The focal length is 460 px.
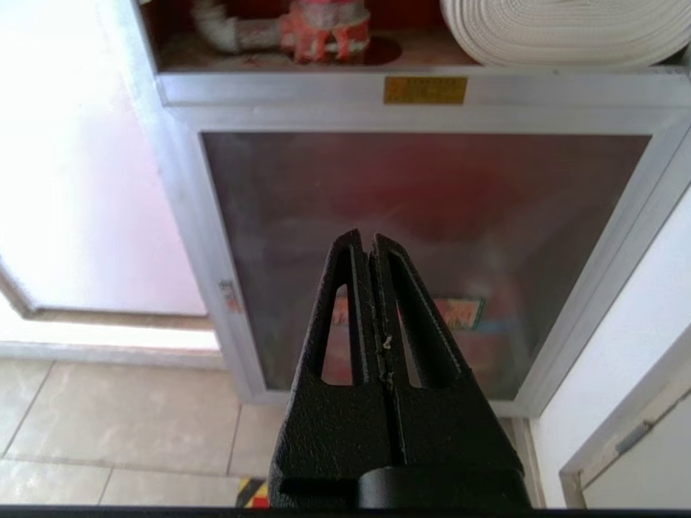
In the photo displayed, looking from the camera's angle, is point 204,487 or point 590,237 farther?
point 204,487

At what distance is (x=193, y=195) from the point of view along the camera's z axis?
65.0cm

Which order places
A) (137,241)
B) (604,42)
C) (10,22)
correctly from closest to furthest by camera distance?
1. (604,42)
2. (10,22)
3. (137,241)

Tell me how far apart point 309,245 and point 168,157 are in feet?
0.778

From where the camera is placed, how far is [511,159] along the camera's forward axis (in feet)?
1.927

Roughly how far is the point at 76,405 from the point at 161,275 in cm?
48.8

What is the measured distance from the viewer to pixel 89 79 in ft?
2.478

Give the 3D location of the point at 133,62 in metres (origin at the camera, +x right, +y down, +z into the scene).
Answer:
(-0.239, -0.221, 0.513)

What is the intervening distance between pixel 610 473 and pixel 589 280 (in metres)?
0.352

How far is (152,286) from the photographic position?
114.1 cm

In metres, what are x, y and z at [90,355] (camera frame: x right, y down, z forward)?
(-0.740, 0.280, 1.316)

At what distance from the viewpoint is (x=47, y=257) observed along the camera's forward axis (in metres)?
1.076

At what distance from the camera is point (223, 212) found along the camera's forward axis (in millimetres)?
672

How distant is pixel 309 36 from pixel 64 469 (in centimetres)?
118.7

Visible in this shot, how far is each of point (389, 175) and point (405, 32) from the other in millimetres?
201

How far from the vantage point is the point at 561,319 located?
81.3 centimetres

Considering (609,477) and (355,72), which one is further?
(609,477)

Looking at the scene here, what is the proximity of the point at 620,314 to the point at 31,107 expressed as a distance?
3.439 feet

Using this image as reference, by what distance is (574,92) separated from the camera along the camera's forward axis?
1.709ft

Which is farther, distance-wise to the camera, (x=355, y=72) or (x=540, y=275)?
(x=540, y=275)

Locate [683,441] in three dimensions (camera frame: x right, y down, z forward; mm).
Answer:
(449, 243, 636)

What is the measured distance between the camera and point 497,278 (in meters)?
0.748

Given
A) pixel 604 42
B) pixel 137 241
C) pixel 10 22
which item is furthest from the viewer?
pixel 137 241
